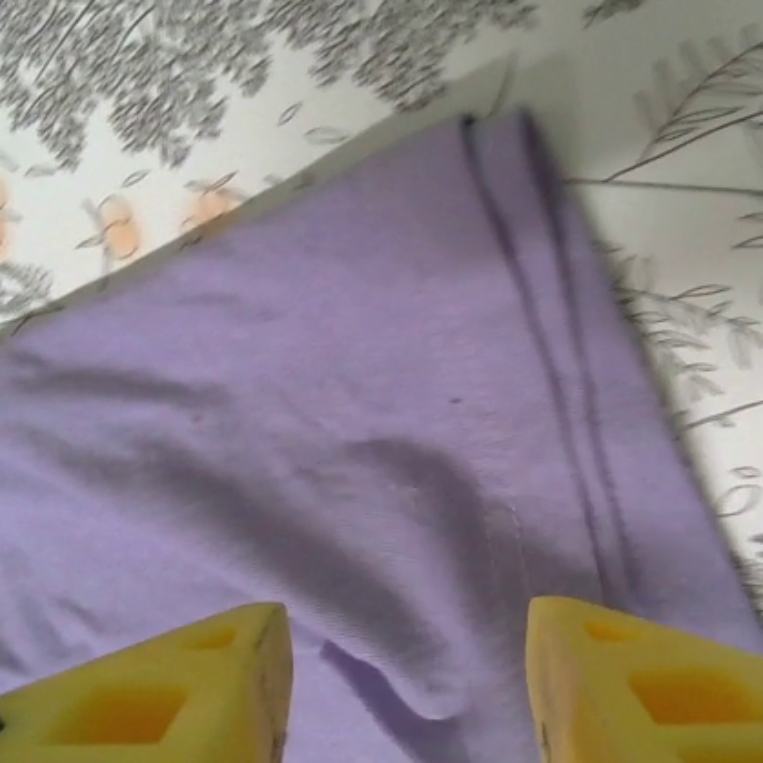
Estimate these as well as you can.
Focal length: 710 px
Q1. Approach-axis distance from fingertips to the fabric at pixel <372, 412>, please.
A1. 2.8 inches

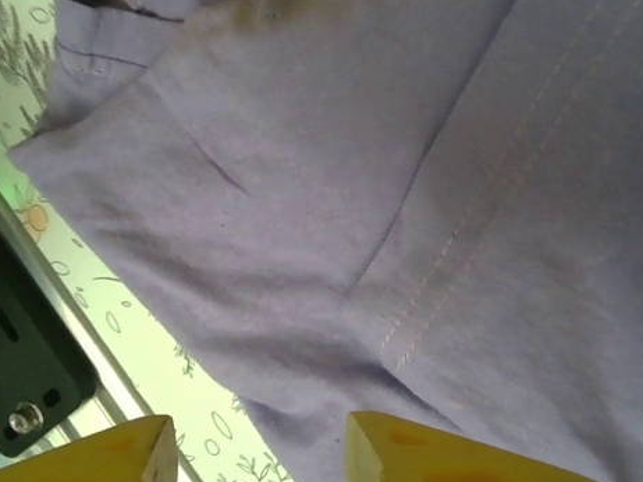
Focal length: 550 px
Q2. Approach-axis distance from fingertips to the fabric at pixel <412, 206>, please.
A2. 2.7 inches

